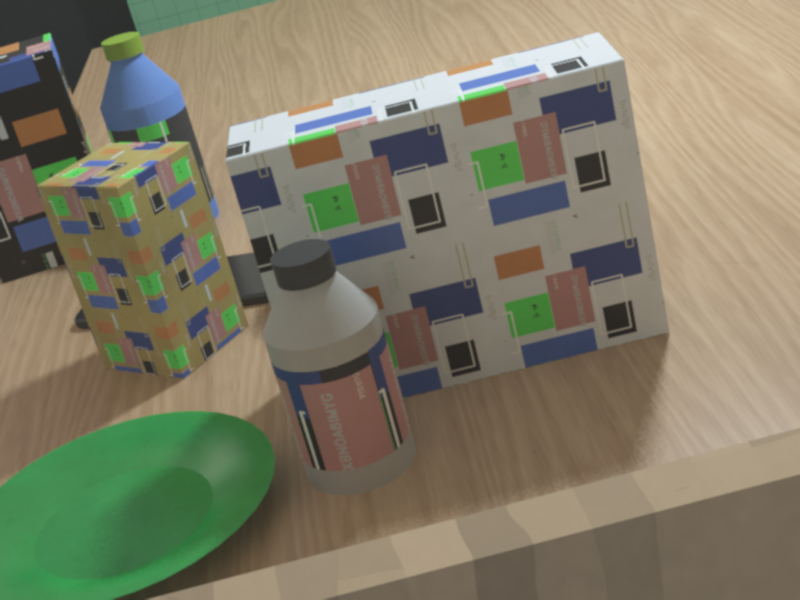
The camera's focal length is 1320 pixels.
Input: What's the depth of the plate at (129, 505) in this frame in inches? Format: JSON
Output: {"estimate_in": 27.7}
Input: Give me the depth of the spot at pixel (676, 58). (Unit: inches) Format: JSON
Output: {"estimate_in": 45.7}
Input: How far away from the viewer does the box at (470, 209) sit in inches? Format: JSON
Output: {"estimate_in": 27.5}
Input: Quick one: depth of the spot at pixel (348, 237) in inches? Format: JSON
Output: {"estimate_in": 27.5}
